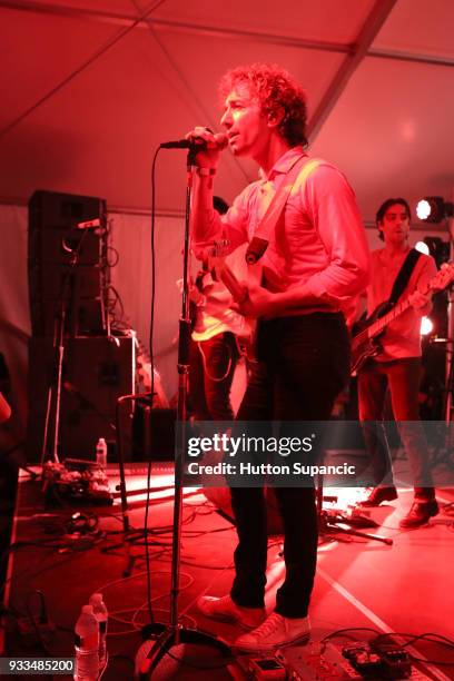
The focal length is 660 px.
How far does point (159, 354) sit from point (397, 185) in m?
2.97

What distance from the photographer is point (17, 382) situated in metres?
6.46

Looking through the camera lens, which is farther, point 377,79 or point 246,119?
point 377,79

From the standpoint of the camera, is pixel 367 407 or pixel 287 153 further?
pixel 367 407

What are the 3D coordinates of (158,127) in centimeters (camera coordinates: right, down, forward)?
(-60, -185, 576)

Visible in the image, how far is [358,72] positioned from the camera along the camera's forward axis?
508cm

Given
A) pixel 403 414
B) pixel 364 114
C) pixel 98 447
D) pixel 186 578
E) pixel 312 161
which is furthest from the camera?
pixel 364 114

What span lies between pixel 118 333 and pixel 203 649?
13.3 feet

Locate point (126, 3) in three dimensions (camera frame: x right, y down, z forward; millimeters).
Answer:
(-689, -2301, 4527)

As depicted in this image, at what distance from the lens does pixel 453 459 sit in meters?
5.66

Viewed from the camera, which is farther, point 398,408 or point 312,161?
point 398,408

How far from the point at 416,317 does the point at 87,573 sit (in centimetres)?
222

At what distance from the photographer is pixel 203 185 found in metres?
2.06

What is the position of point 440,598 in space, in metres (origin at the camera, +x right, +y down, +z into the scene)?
(0.80, 0.96, 2.47)

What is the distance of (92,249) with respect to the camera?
5781 millimetres

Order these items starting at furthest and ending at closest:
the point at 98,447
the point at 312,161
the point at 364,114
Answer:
the point at 364,114
the point at 98,447
the point at 312,161

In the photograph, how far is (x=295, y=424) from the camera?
195 centimetres

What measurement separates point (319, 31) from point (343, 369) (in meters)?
3.70

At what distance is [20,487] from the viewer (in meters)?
4.50

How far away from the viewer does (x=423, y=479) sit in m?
3.56

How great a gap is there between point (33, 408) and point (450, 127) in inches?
169

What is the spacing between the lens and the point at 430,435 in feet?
21.3

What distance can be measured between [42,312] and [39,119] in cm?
164
